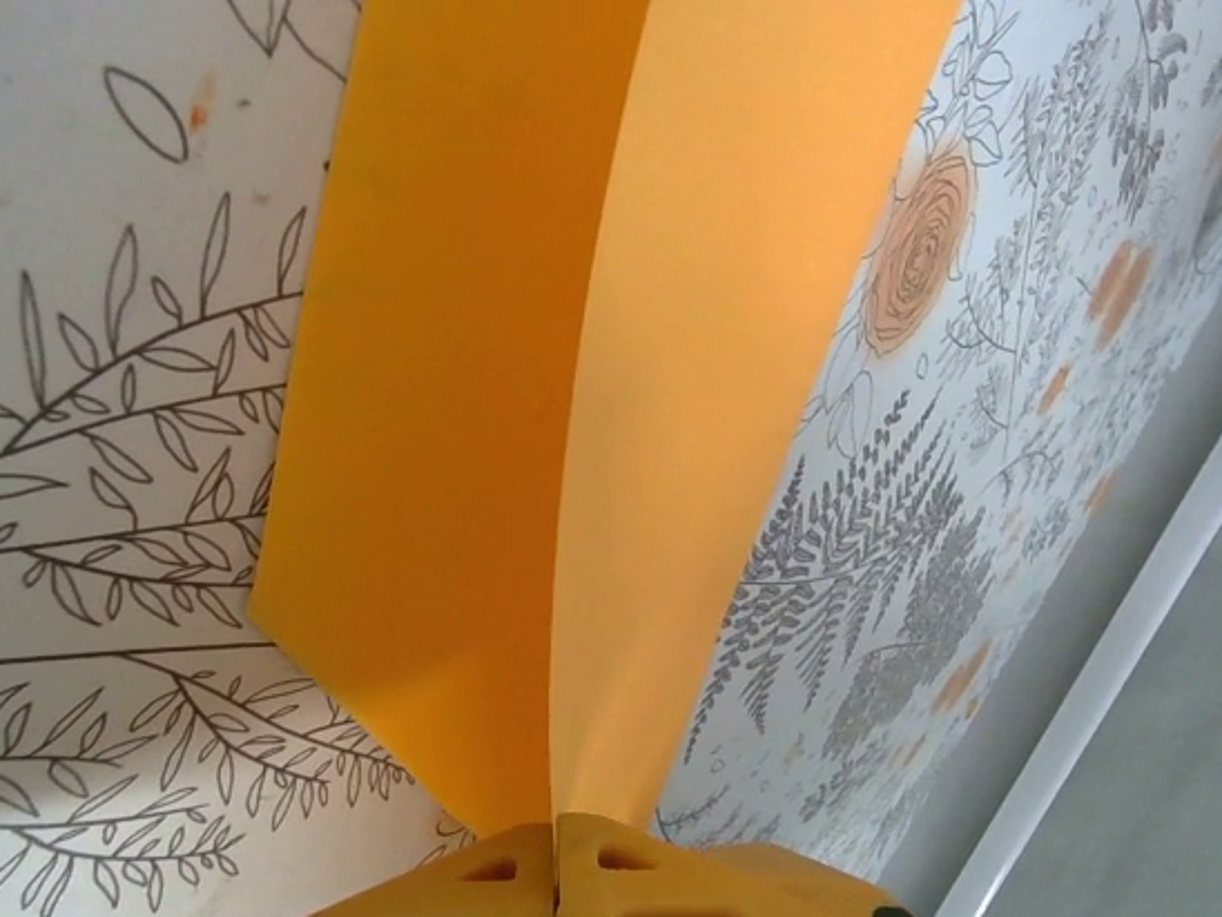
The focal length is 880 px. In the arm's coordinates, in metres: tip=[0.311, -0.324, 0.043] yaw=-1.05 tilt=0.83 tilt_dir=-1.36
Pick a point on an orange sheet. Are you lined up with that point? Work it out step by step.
Orange sheet: pixel (600, 210)
Spot straight below the gripper: (370, 703)
Error right in the image ≈ 0.013 m
Error up in the image ≈ 0.064 m
Image right, in the arm's axes = (cos(yaw), sin(yaw)) = (cos(-1.05), sin(-1.05)) = (0.498, -0.867)
Image up, in the arm's axes = (-sin(yaw), cos(yaw)) = (0.867, 0.498)
Move = error right × image right + error up × image up = 0.013 × (0.498, -0.867) + 0.064 × (0.867, 0.498) = (0.062, 0.021) m
Goal = tip + move = (0.311, -0.324) + (0.062, 0.021) = (0.373, -0.303) m
Length of the move = √(0.062² + 0.021²) = 0.065 m
Lined up (within 0.02 m)? 0.065 ≥ 0.02, so no
